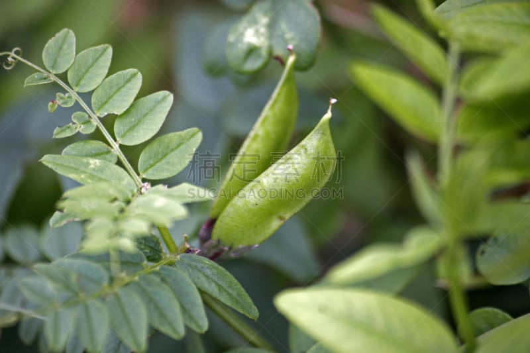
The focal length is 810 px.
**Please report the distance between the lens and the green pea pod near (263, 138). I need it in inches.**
5.5 in.

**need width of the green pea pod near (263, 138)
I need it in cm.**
0.7 cm.

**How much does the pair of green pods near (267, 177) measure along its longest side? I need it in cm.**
3.6 cm.

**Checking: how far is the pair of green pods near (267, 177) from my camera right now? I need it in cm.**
12.9 cm.

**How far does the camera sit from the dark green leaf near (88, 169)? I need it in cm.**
12.2 cm.

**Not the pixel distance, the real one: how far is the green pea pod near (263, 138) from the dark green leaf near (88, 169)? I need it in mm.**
32 mm.

